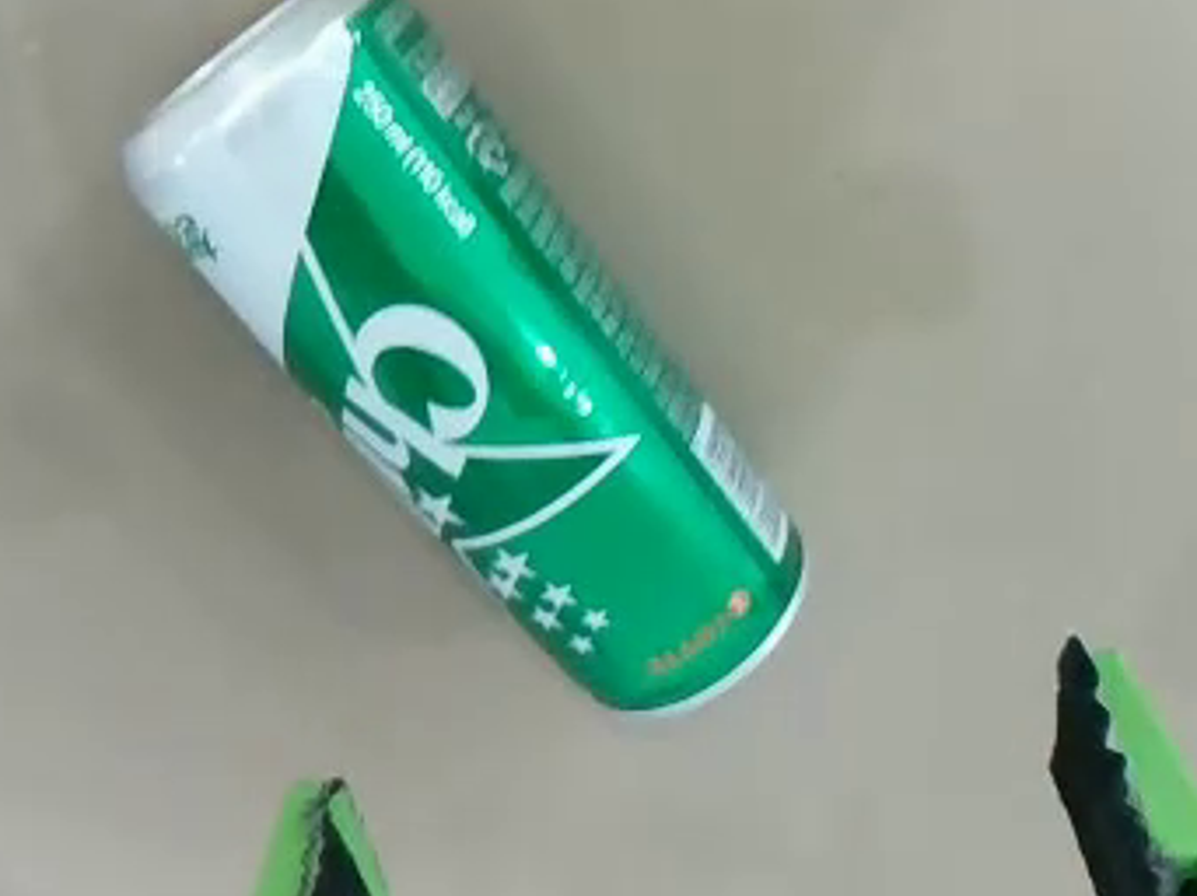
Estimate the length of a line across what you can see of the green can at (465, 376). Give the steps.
Physical size: about 4.7 cm
Opposite edges: (368, 456), (598, 268)
Size in the image = sqrt((598 - 368)^2 + (456 - 268)^2) = 297 px
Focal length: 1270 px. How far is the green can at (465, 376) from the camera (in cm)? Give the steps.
Distance = focal length * physical size / size in the image = 1270 * 4.7 / 297 = 20.1 cm
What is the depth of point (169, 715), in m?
0.262
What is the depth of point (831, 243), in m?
0.248
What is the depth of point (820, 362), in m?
0.258
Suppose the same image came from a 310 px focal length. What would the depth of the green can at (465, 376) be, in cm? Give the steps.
Distance = focal length * physical size / size in the image = 310 * 4.7 / 297 = 4.9 cm
